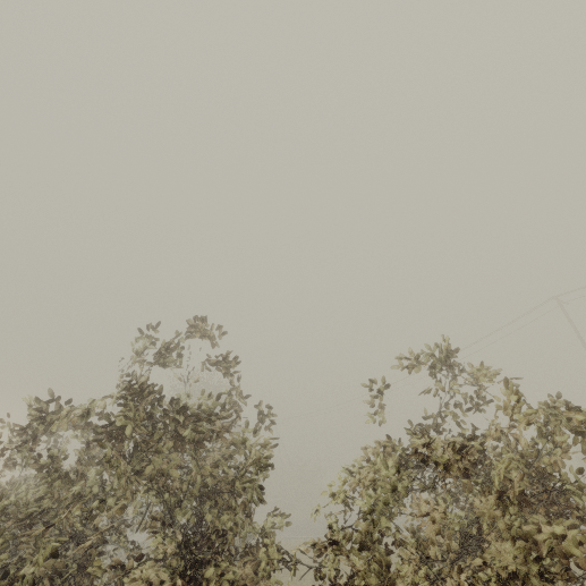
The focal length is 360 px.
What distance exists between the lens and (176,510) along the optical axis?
15.8ft

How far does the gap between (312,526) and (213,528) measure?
30170 millimetres

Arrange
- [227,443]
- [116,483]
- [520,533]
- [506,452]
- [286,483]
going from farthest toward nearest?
1. [286,483]
2. [227,443]
3. [116,483]
4. [506,452]
5. [520,533]

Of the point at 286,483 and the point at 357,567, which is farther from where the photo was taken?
the point at 286,483

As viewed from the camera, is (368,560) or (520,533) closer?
(520,533)

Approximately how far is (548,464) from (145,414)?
5.01m

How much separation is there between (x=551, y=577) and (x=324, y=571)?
2.36 meters

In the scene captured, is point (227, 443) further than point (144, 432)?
Yes

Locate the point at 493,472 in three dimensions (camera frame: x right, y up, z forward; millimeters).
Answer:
(2270, -2087, 4219)

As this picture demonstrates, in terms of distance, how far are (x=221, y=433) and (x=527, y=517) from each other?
3.73m

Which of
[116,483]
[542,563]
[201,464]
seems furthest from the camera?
[201,464]

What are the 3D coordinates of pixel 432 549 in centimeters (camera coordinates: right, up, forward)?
(113, -214, 300)

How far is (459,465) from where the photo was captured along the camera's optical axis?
3.23 m

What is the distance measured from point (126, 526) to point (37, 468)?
1.84 metres

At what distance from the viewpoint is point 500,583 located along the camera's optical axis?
297 cm

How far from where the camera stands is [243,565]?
18.2 feet

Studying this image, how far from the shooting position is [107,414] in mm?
4973

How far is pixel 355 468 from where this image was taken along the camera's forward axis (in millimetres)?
5087
